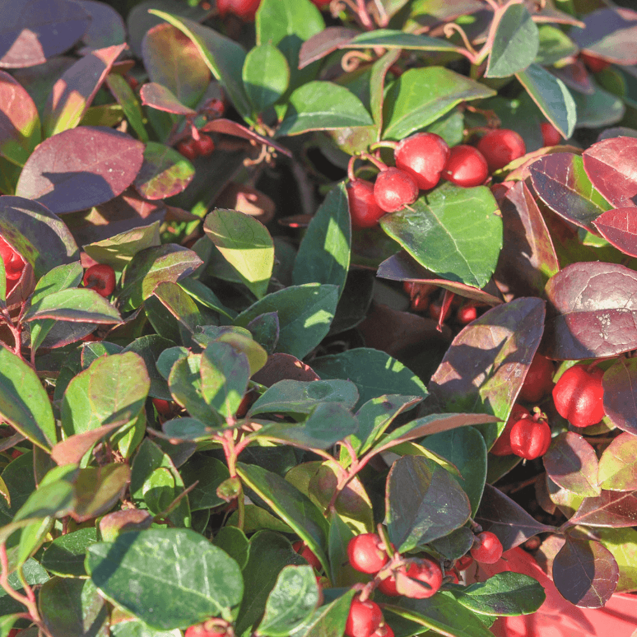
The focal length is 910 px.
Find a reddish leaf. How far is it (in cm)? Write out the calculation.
Pixel: (81, 168)
Endpoints: (16, 188), (143, 149)
Apparent size = √((143 - 16)² + (188 - 149)²) = 133 px
True size ≈ 2.4 cm
Depth = focal length · true size / apparent size = 910 · 2.4 / 133 = 16.4 cm
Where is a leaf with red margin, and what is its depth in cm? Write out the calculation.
Pixel: (490, 361)
Endpoints: (457, 411), (532, 299)
Apparent size = √((532 - 457)² + (411 - 299)²) = 135 px
True size ≈ 2.3 cm
Depth = focal length · true size / apparent size = 910 · 2.3 / 135 = 15.5 cm
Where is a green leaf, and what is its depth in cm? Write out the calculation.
Pixel: (166, 577)
Endpoints: (86, 562), (243, 591)
Apparent size = √((243 - 86)² + (591 - 562)²) = 160 px
True size ≈ 2.1 cm
Depth = focal length · true size / apparent size = 910 · 2.1 / 160 = 11.9 cm
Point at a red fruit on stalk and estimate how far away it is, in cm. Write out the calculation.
Pixel: (579, 395)
Endpoints: (578, 365), (581, 426)
Apparent size = √((581 - 578)² + (426 - 365)²) = 61 px
True size ≈ 1.0 cm
Depth = focal length · true size / apparent size = 910 · 1.0 / 61 = 14.9 cm
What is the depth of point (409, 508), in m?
0.135
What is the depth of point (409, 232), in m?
0.165
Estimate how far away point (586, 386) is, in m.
0.156
